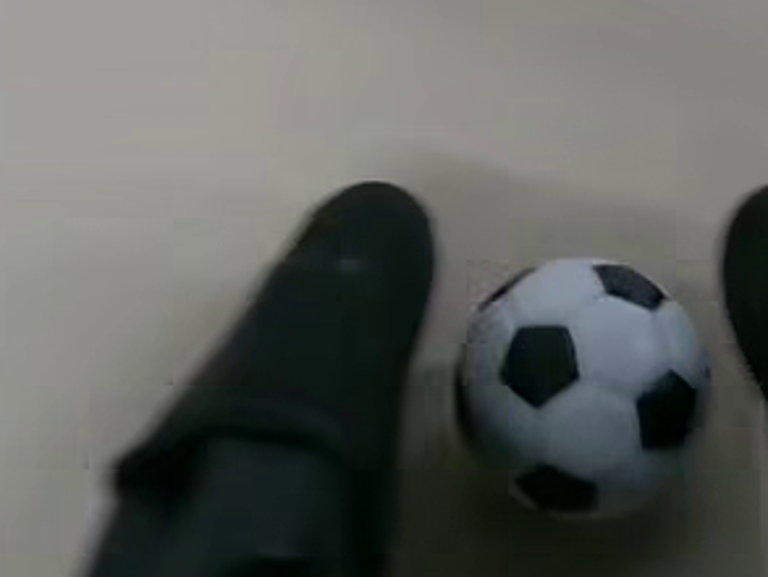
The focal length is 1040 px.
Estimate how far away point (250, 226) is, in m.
0.102
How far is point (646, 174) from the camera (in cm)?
11.1
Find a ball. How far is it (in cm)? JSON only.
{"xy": [580, 373], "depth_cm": 8.9}
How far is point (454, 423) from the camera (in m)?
0.090
